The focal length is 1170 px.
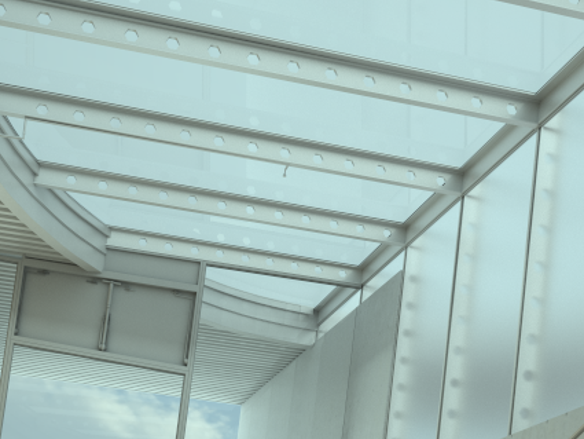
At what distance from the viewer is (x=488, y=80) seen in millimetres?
9734

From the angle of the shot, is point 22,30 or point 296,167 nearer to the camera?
point 22,30

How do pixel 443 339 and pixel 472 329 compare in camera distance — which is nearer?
pixel 472 329

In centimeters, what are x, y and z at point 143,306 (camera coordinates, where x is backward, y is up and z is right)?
(-1397, -101, -172)

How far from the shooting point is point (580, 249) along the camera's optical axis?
8.50 meters

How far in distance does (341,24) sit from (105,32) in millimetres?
1702

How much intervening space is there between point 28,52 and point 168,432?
5016 mm

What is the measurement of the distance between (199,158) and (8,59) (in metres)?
2.22

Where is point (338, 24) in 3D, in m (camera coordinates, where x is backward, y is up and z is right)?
(-9.14, 1.34, 0.36)

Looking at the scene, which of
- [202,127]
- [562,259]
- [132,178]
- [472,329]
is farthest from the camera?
[132,178]

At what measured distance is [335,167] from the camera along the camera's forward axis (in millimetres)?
11250

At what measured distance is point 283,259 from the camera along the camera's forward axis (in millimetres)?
14499

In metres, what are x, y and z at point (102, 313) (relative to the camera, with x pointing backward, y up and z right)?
(-13.83, -1.08, -2.17)

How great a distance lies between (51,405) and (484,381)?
5.62 metres

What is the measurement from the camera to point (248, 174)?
1211 cm

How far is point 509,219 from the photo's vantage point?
397 inches

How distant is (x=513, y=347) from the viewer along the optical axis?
9324mm

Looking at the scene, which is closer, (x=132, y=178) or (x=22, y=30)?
(x=22, y=30)

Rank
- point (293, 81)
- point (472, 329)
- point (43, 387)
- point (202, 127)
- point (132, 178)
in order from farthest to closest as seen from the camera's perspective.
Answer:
1. point (43, 387)
2. point (132, 178)
3. point (202, 127)
4. point (472, 329)
5. point (293, 81)

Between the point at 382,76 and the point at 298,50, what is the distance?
68 cm

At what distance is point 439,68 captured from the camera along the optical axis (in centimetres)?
962

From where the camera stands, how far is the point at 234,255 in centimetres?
1437

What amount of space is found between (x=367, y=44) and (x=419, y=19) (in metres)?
0.55
